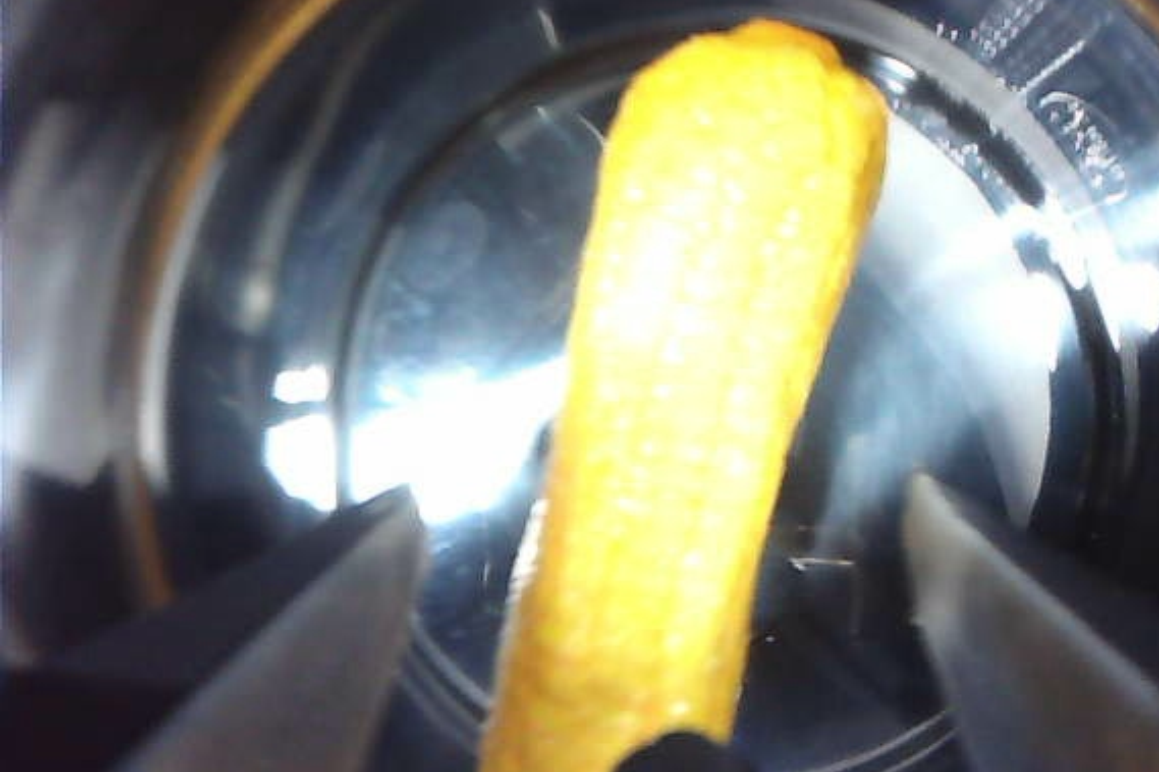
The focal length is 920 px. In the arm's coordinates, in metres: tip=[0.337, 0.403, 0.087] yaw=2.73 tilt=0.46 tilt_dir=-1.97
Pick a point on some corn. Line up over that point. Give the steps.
Corn: pixel (703, 383)
Going straight down, the gripper lands at: (667, 494)
Offset right in the picture ~ 0.004 m
Offset up in the picture ~ 0.016 m
Picture right, in the arm's axes = (cos(yaw), sin(yaw)) = (cos(2.73), sin(2.73)) = (-0.916, 0.400)
Picture up, in the arm's axes = (-sin(yaw), cos(yaw)) = (-0.400, -0.916)
Move = offset right * picture right + offset up * picture up = 0.004 * (-0.916, 0.400) + 0.016 * (-0.400, -0.916) = (-0.010, -0.013) m
Goal = tip + move = (0.337, 0.403) + (-0.010, -0.013) = (0.327, 0.390) m
Distance to move = sqrt((-0.010)**2 + (-0.013)**2) = 0.016 m
Lined up already (within 0.02 m)? 0.016 < 0.02, so yes
